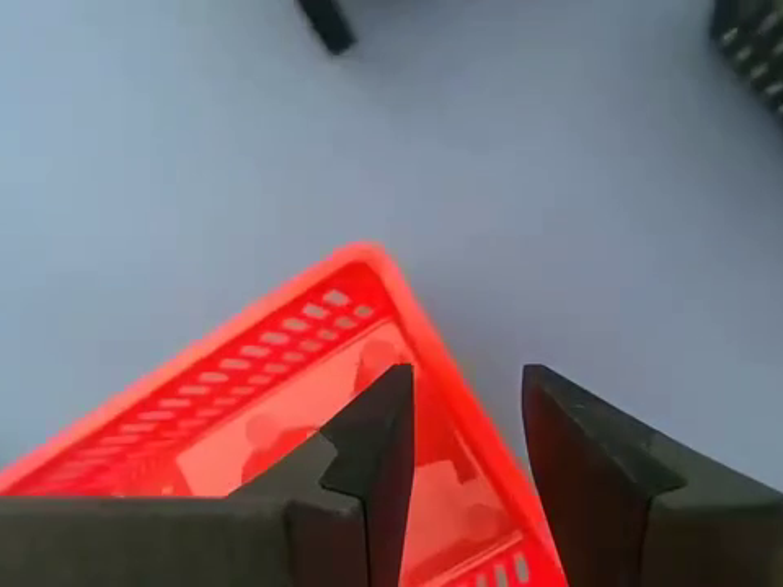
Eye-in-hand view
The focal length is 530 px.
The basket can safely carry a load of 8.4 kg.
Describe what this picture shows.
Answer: A bright red plastic basket with slotted sides sits on a plain grey-blue surface, with two dark gripper fingers in front of it and parts of black objects at the top edge.
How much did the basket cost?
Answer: The photo doesn't show the price, so I can't tell.
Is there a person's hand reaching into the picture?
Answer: No, there is no hand in the picture.
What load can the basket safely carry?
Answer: 8.4 kg
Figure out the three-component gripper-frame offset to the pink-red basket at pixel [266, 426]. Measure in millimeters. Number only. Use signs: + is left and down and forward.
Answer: [+62, +50, +61]
